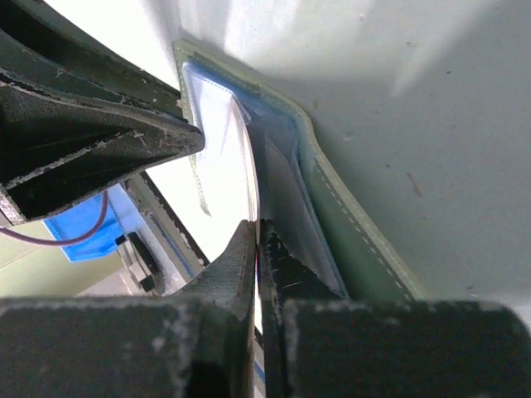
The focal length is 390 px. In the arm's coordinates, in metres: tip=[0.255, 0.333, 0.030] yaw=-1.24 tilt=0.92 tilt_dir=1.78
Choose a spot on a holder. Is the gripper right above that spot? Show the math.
Holder: at (344, 225)
Going straight down, the gripper lands at: (291, 206)
Gap right in the picture ≈ 0.029 m
Gap up in the picture ≈ 0.020 m, after correcting for the viewing angle (in raw pixels, the point is below the landing spot)
Picture right, in the arm's axes = (cos(yaw), sin(yaw)) = (cos(-1.24), sin(-1.24)) = (0.325, -0.946)
Picture up, in the arm's axes = (-sin(yaw), cos(yaw)) = (0.946, 0.325)
Move = gap right · picture right + gap up · picture up = 0.029 · (0.325, -0.946) + 0.020 · (0.946, 0.325) = (0.028, -0.021) m
Goal = tip + move = (0.255, 0.333) + (0.028, -0.021) = (0.283, 0.312) m
Distance to move = √(0.028² + (-0.021)²) = 0.035 m
Lined up (within 0.02 m)? 0.035 ≥ 0.02, so no
